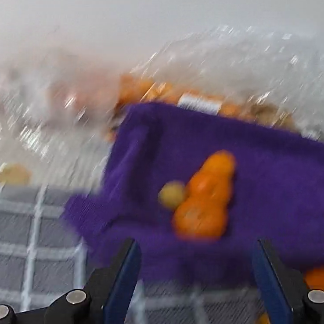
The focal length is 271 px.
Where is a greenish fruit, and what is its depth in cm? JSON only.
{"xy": [172, 195], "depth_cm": 23.3}
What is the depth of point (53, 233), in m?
0.195
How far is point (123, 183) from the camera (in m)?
0.210
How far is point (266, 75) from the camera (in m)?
0.411
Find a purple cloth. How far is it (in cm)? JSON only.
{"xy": [271, 169], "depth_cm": 33.3}
